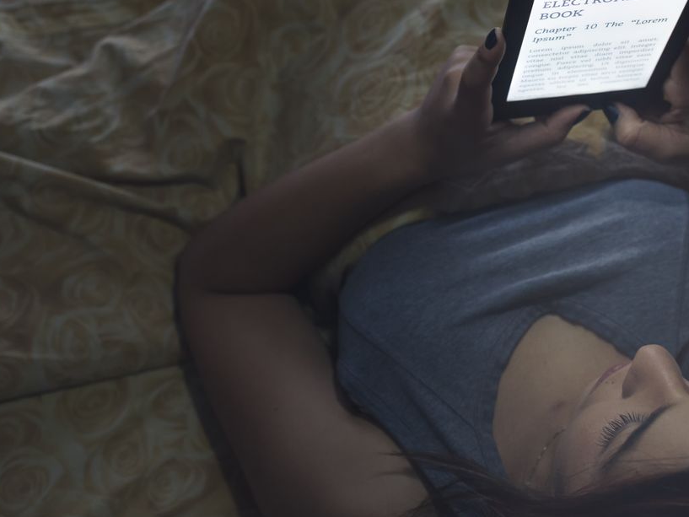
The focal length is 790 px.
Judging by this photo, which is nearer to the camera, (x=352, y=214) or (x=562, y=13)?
(x=562, y=13)

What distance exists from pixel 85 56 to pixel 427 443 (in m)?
0.69

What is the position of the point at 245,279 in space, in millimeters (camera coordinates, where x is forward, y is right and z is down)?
(806, -100, 22)

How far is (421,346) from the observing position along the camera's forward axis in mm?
698

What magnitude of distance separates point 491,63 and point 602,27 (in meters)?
0.10

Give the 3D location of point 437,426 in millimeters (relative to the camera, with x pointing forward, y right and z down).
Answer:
(665, 79, 143)

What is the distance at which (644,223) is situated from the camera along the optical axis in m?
0.72

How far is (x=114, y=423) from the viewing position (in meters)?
0.87

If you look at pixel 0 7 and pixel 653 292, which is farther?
pixel 0 7

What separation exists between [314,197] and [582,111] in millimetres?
267

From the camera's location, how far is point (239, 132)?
3.07 feet

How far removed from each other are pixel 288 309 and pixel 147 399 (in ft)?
0.69

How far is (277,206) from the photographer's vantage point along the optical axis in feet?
2.59

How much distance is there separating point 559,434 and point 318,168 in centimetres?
35

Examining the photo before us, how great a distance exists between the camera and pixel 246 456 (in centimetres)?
73

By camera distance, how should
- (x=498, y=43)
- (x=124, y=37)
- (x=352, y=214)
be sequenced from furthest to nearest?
(x=124, y=37)
(x=352, y=214)
(x=498, y=43)

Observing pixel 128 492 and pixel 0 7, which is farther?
pixel 0 7

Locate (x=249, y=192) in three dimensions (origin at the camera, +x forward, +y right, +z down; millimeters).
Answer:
(941, -112, -78)

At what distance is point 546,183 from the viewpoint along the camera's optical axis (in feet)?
2.59

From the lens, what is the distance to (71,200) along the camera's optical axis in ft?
2.97

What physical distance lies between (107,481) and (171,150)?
37 centimetres

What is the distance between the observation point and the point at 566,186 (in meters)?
0.79

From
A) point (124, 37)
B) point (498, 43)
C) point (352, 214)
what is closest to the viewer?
point (498, 43)
